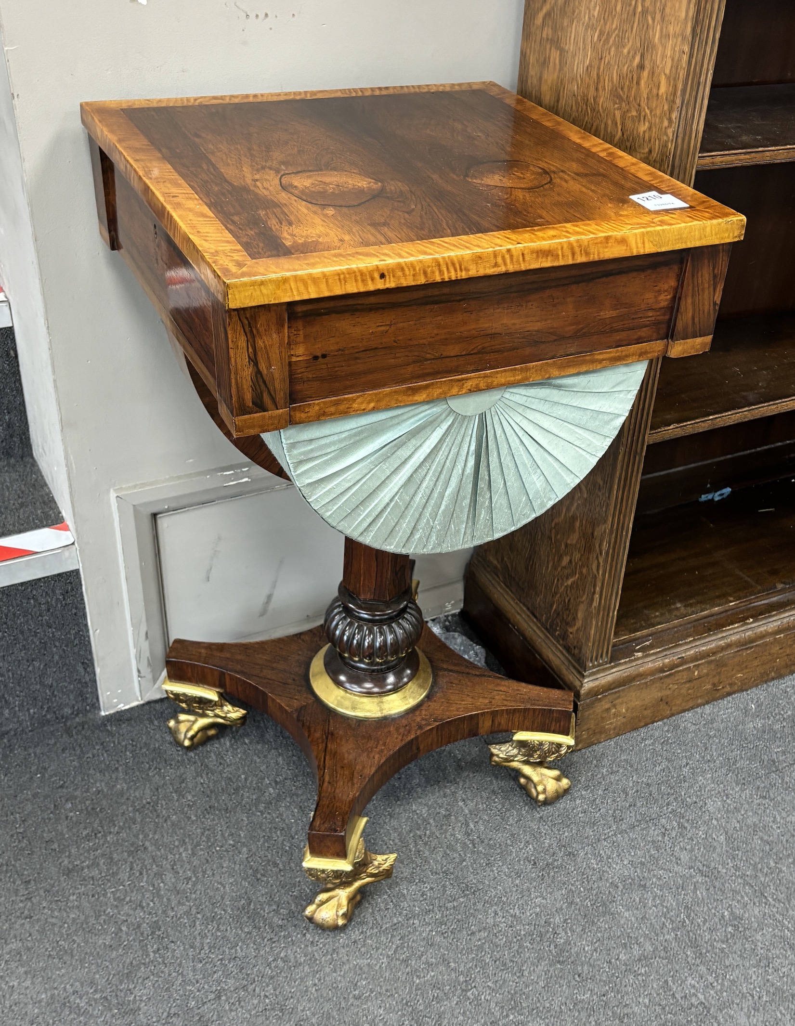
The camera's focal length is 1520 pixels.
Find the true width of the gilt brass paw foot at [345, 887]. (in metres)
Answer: Approximately 0.07 m.
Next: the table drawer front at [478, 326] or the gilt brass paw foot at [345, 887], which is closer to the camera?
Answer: That's the table drawer front.
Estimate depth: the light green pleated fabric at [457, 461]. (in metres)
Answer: Approximately 1.50 m.
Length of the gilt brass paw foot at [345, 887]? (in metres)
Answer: around 0.12 m
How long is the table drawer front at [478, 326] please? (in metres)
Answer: 0.36 m, roughly.
